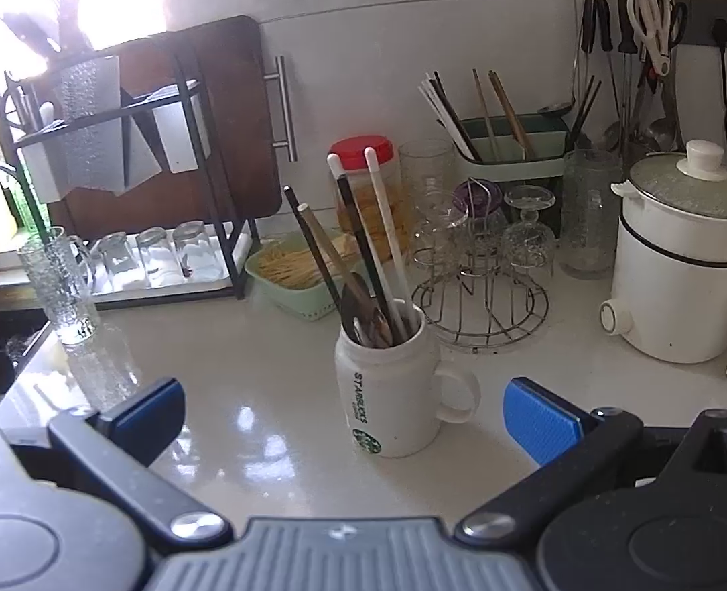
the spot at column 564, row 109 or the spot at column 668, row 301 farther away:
the spot at column 564, row 109
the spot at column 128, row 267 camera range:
744 mm
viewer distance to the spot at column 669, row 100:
560 mm
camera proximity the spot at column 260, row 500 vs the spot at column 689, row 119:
the spot at column 260, row 500
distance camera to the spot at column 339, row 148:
666 mm
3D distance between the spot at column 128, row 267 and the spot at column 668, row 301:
757 mm
